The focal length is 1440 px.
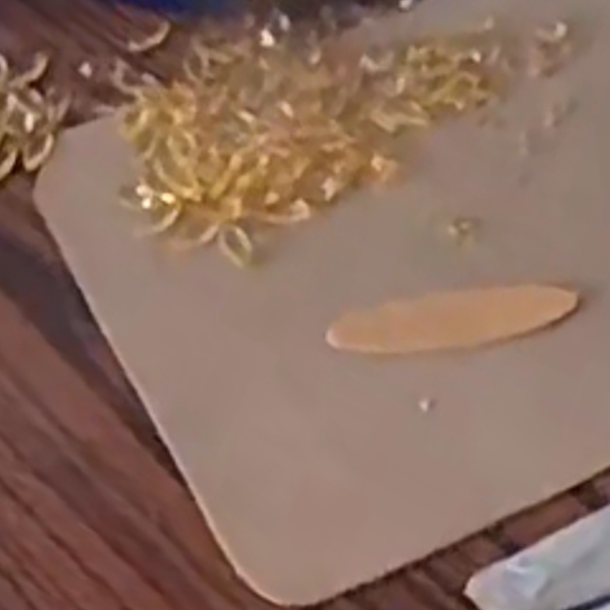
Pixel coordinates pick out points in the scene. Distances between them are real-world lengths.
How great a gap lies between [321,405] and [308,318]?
2.7cm

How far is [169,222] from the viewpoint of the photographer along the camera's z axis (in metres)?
0.441

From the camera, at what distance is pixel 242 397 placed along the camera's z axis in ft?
1.324

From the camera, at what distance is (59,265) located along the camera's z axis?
17.20 inches

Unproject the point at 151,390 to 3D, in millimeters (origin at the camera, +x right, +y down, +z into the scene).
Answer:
(-43, 24, 407)

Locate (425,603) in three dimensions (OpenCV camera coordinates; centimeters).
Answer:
(3.0, 7.5, 36.5)

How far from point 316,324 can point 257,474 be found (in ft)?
0.162

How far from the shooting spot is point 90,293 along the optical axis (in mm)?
431

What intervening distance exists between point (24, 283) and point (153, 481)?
0.271 feet

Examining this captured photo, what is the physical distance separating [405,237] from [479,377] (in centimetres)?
5.5

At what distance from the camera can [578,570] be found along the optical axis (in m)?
0.371

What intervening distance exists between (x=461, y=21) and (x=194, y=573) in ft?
0.727

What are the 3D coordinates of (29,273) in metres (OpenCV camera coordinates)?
(-0.083, -0.010, 0.436)

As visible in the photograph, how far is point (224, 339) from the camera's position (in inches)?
16.33

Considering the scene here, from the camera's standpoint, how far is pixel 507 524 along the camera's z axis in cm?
37.7

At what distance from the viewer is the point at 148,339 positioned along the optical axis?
1.368 ft

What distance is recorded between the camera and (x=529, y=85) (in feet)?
1.565
